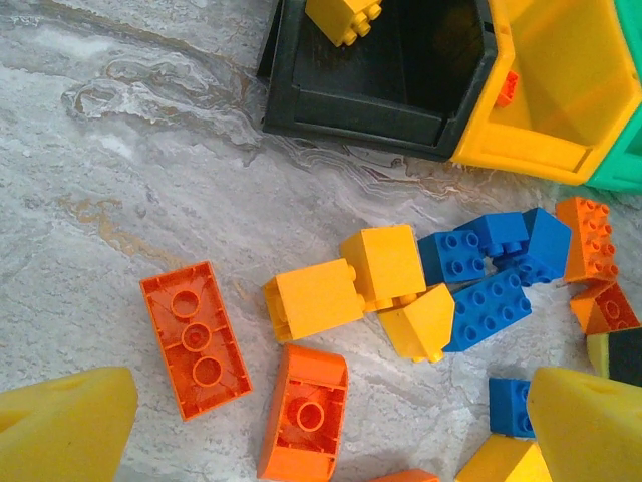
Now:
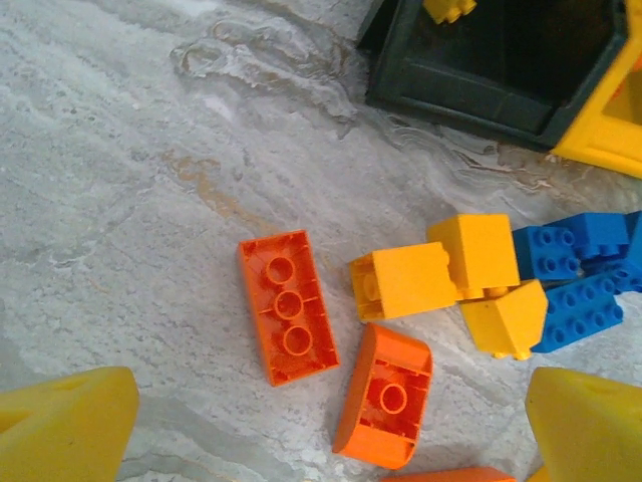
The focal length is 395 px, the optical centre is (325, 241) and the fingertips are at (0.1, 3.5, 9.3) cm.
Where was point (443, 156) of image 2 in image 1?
[352, 172]
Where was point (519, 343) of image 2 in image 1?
[430, 346]
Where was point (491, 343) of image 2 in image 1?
[408, 349]
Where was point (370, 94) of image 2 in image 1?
[265, 122]
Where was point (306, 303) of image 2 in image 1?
[215, 333]
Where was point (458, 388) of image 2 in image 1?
[383, 395]
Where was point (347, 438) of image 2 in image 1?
[267, 462]
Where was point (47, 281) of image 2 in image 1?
out of view
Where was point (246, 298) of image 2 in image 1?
[156, 334]
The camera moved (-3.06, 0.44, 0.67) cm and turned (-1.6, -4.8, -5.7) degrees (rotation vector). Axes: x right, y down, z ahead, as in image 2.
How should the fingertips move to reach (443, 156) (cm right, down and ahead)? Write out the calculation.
In image 1: (352, 172)
Lens distortion: small
Without the rotation = (352, 172) rotated by (1.6, 4.8, 5.7) degrees = (393, 165)
Shift in x = 393 − 443 = -50 px
Pixels from centre = 393 − 325 = 68 px
Depth = (focal length × move right − pixels from centre × move ahead) / shift = (395 × (-3.06) − 68 × 0.67) / (-50) = (-1208.7 − 45.56) / (-50) = -1254.26 / (-50) = 25.1 cm
Right of the camera = (x − centre x) × depth / focal length = (443 − 325) × 25.1 / 395 = 7.5 cm
Down from the camera = (y − centre y) × depth / focal length = (156 − 241) × 25.1 / 395 = -5.4 cm
From the fingertips = (right, down, depth) − fingertips = (7.5, -5.4, 25.1) − (0.1, 3.5, 9.3) = (7.4, -8.9, 15.8) cm
Would the fingertips close on that exact spot? no
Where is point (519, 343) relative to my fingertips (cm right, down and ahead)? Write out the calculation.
In image 1: (430, 346)
Lens distortion: small
Without the rotation = (430, 346) rotated by (1.6, 4.8, 5.7) degrees = (455, 348)
Shift in x = 455 − 519 = -64 px
Pixels from centre = 455 − 325 = 130 px
Depth = (focal length × move right − pixels from centre × move ahead) / shift = (395 × (-3.06) − 130 × 0.67) / (-64) = (-1208.7 − 87.1) / (-64) = -1295.8 / (-64) = 20.2 cm
Right of the camera = (x − centre x) × depth / focal length = (519 − 325) × 20.2 / 395 = 9.9 cm
Down from the camera = (y − centre y) × depth / focal length = (343 − 241) × 20.2 / 395 = 5.2 cm
From the fingertips = (right, down, depth) − fingertips = (9.9, 5.2, 20.2) − (0.1, 3.5, 9.3) = (9.8, 1.7, 10.9) cm
Would the fingertips close on that exact spot? no
